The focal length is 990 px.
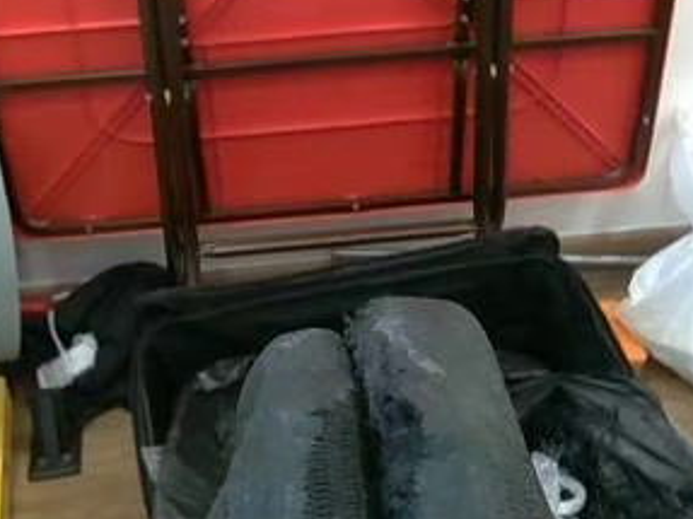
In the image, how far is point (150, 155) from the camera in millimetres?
1232

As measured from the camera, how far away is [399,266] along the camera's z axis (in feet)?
3.374

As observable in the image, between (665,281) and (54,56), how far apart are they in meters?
0.826

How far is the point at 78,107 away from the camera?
1.182 meters

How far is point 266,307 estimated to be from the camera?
3.317 feet

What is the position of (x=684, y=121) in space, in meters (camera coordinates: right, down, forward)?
(0.466, -0.191, 1.348)

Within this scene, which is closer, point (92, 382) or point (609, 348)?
point (609, 348)

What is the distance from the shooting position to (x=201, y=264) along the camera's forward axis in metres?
1.321

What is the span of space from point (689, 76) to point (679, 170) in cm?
13.5

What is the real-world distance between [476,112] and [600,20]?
0.195 meters

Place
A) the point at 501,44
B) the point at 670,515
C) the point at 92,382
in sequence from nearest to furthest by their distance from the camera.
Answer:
the point at 670,515, the point at 501,44, the point at 92,382

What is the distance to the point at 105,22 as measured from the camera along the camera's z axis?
112.6cm

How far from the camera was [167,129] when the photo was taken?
44.90 inches

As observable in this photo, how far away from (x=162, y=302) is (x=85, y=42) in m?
0.359

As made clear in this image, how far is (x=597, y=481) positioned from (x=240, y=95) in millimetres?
608

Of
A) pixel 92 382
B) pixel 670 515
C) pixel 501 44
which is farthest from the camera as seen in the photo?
pixel 92 382

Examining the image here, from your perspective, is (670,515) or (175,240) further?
(175,240)

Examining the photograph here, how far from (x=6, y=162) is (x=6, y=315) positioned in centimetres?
21.4

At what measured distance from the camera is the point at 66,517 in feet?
3.848

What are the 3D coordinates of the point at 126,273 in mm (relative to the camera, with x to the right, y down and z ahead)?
(-308, 20, 1362)

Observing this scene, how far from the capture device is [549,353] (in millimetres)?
1065

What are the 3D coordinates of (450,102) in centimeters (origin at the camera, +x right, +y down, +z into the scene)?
(13.4, -20.1, 124.1)

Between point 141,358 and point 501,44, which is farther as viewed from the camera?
point 501,44
